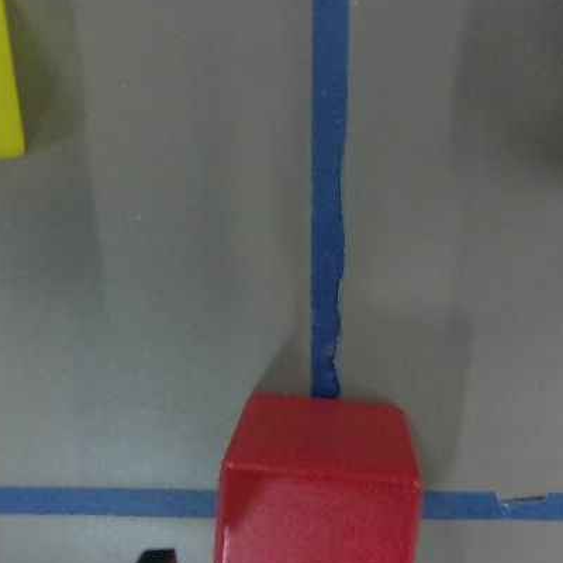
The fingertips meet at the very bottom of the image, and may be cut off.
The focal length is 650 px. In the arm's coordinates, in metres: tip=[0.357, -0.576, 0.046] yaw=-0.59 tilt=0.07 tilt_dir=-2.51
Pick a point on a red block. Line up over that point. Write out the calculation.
Red block: at (318, 498)
Spot straight below the gripper: (372, 561)
Offset right in the picture: about -0.012 m
Offset up in the picture: about 0.018 m
Picture right, in the arm's axes = (cos(yaw), sin(yaw)) = (cos(-0.59), sin(-0.59)) = (0.831, -0.556)
Picture up, in the arm's axes = (-sin(yaw), cos(yaw)) = (0.556, 0.831)
Move = offset right * picture right + offset up * picture up = -0.012 * (0.831, -0.556) + 0.018 * (0.556, 0.831) = (0.000, 0.022) m
Goal = tip + move = (0.357, -0.576) + (0.000, 0.022) = (0.357, -0.554) m
Length of the move = sqrt(0.000^2 + 0.022^2) = 0.022 m
Lined up before the move (within 0.02 m)? 0.022 >= 0.02, so no
